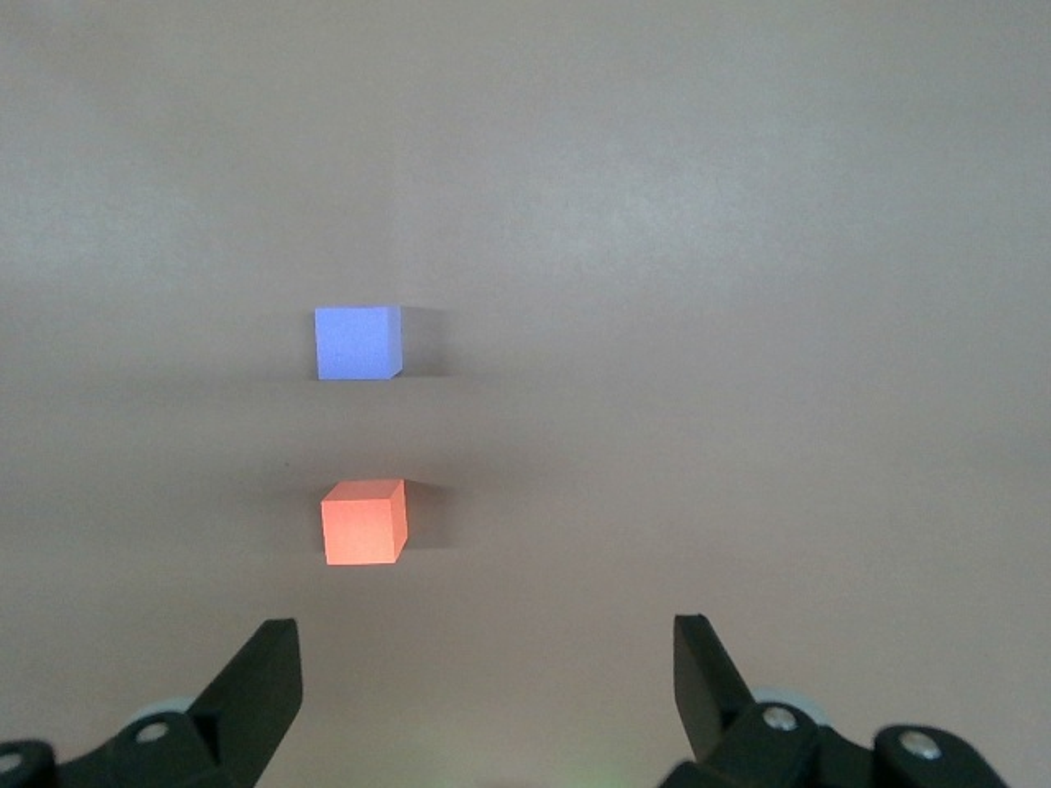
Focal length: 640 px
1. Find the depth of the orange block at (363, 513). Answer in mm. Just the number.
554
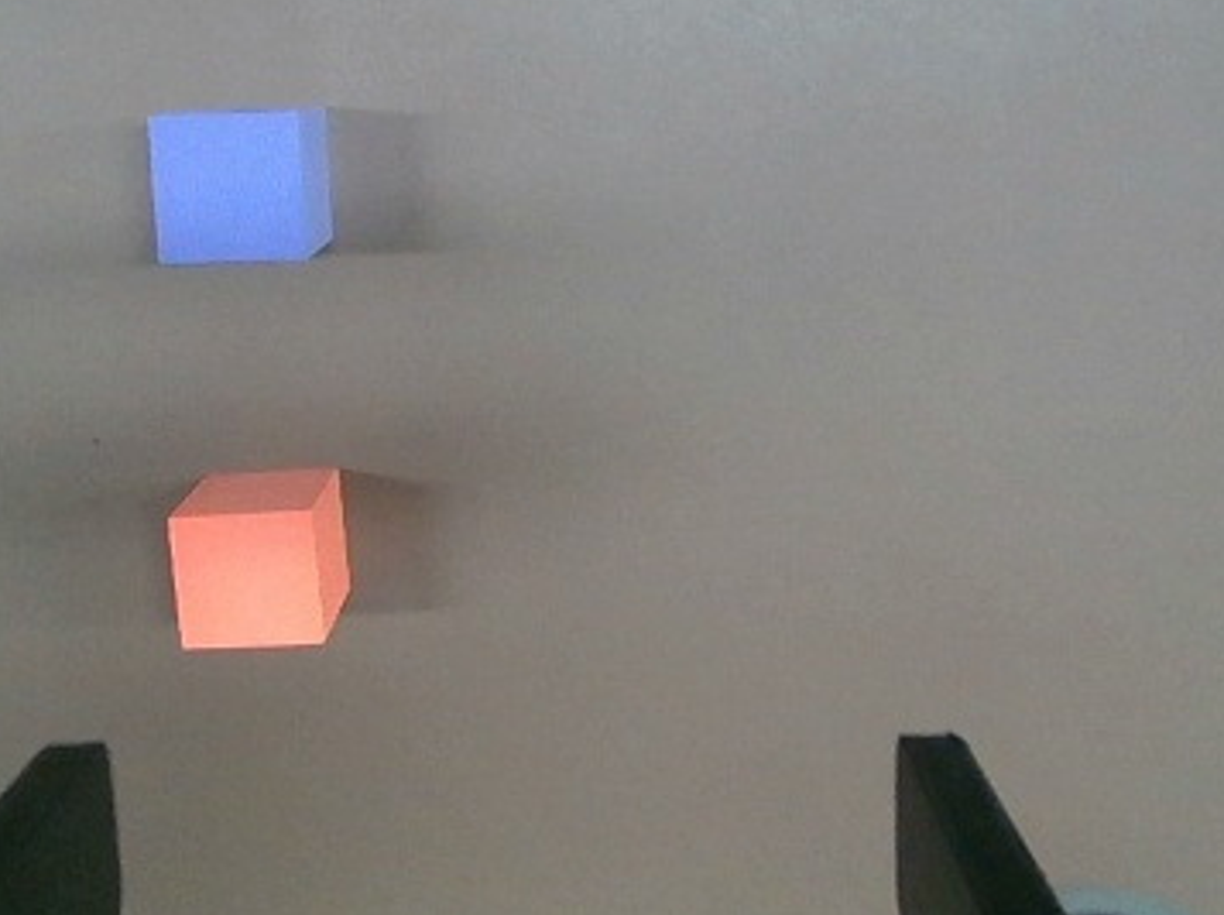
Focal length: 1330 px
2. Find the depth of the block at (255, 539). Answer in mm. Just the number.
555
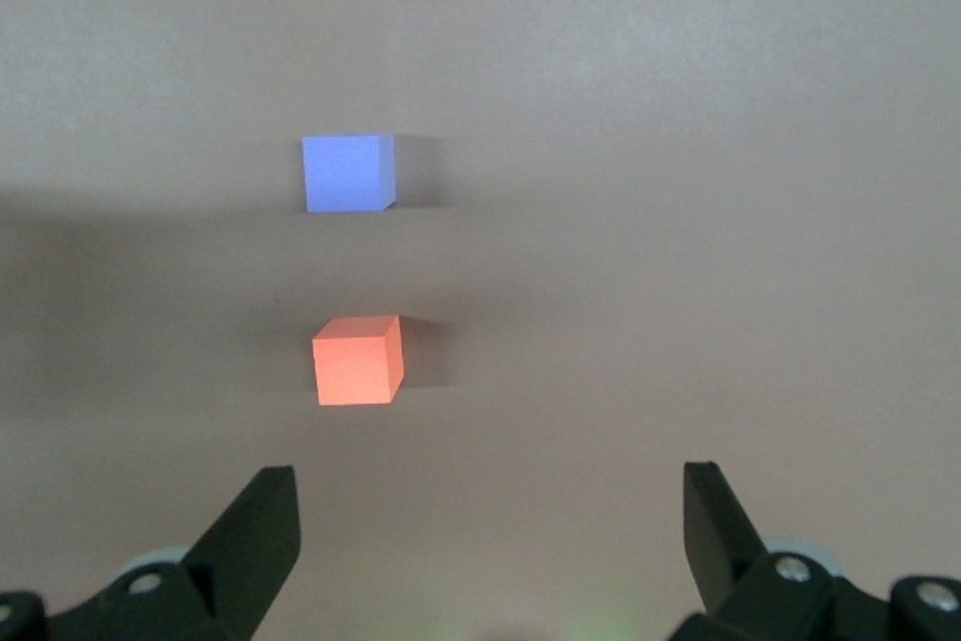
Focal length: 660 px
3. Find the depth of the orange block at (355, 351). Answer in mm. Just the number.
548
